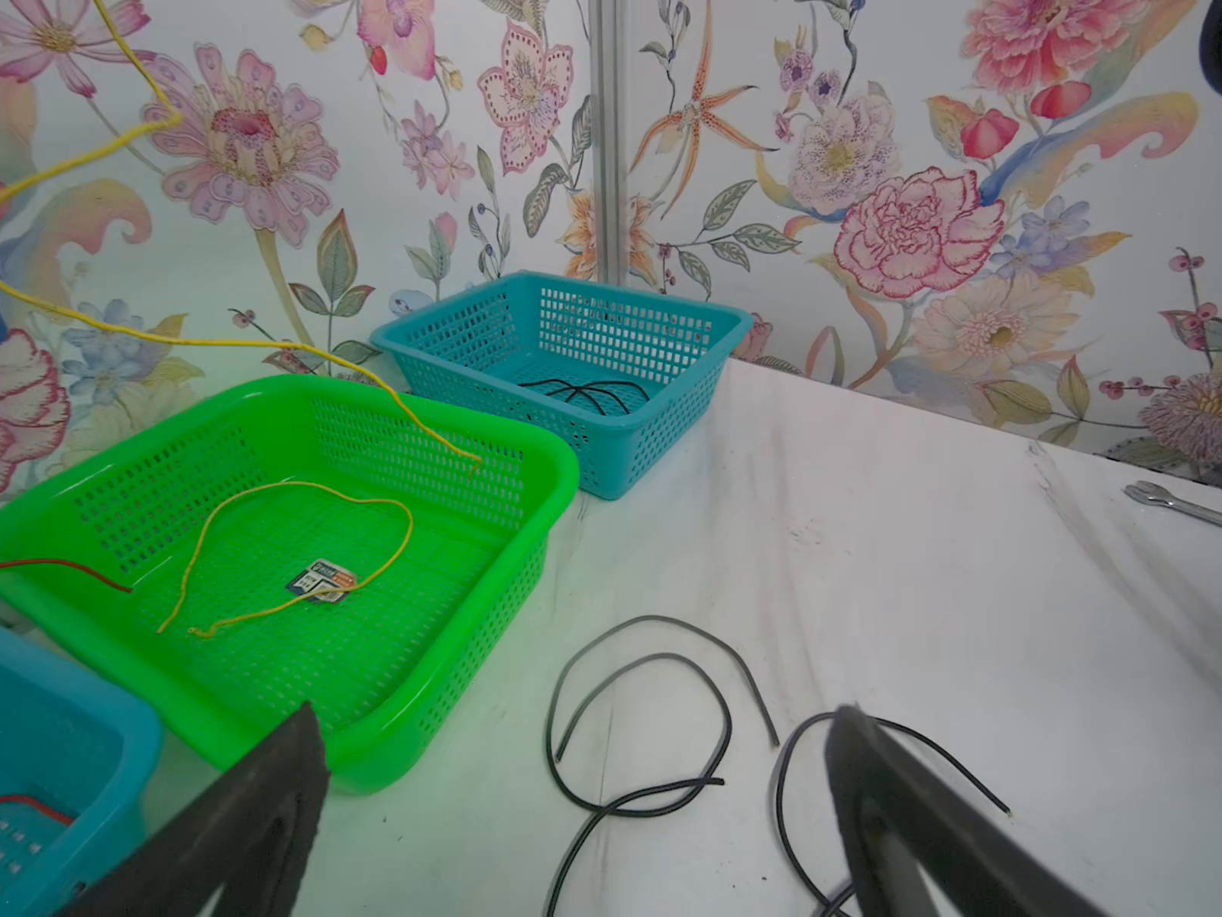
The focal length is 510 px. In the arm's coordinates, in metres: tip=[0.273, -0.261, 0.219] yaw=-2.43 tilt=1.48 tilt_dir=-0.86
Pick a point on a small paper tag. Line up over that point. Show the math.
Small paper tag: at (326, 575)
Spot straight below the gripper: below the image
Error right in the image ≈ -0.212 m
Error up in the image ≈ 0.247 m
Image right, in the arm's axes = (cos(yaw), sin(yaw)) = (cos(-2.43), sin(-2.43)) = (-0.757, -0.653)
Image up, in the arm's axes = (-sin(yaw), cos(yaw)) = (0.653, -0.757)
Move = error right × image right + error up × image up = -0.212 × (-0.757, -0.653) + 0.247 × (0.653, -0.757) = (0.322, -0.049) m
New position = tip + move = (0.273, -0.261) + (0.322, -0.049) = (0.595, -0.310) m
Distance to move = √(0.322² + (-0.049)²) = 0.326 m
Lined up before the move (within 0.02 m)? 0.326 ≥ 0.02, so no
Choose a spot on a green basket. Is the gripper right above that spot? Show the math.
Green basket: at (382, 657)
Spot straight below the gripper: below the image
Error right in the image ≈ -0.143 m
Error up in the image ≈ 0.174 m
Image right, in the arm's axes = (cos(yaw), sin(yaw)) = (cos(-2.43), sin(-2.43)) = (-0.757, -0.653)
Image up, in the arm's axes = (-sin(yaw), cos(yaw)) = (0.653, -0.757)
Move = error right × image right + error up × image up = -0.143 × (-0.757, -0.653) + 0.174 × (0.653, -0.757) = (0.222, -0.038) m
New position = tip + move = (0.273, -0.261) + (0.222, -0.038) = (0.495, -0.299) m
Distance to move = √(0.222² + (-0.038)²) = 0.225 m
Lined up (within 0.02 m)? 0.225 ≥ 0.02, so no
